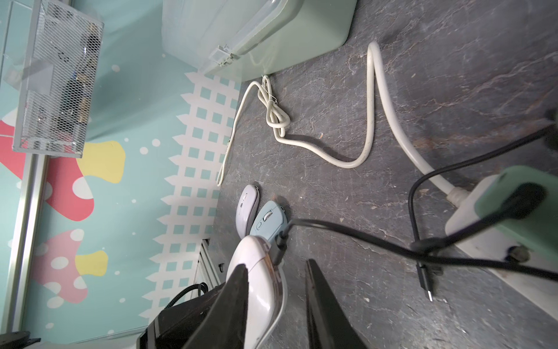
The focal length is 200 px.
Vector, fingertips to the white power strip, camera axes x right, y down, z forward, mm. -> (126, -9, 19)
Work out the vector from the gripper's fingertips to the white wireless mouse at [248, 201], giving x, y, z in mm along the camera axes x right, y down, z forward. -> (-52, 11, 302)
